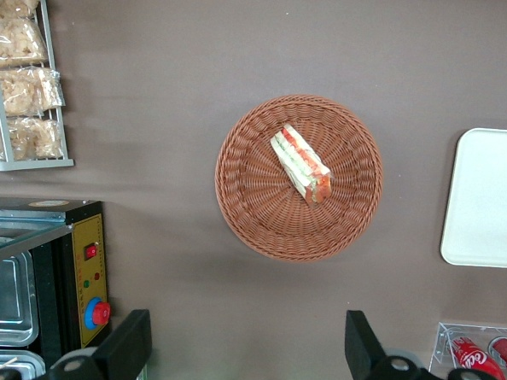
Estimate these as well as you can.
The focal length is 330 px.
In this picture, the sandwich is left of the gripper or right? right
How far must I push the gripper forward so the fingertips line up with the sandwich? 37 cm
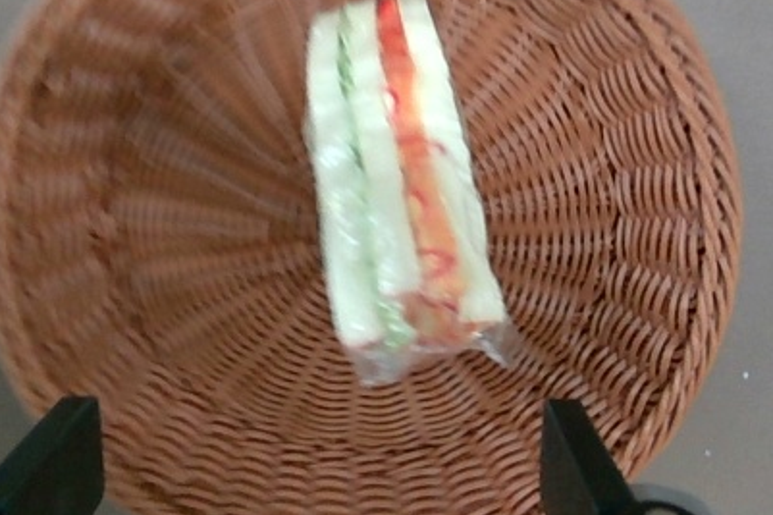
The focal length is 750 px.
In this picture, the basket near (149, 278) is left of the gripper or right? left
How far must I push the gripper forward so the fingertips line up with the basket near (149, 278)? 16 cm
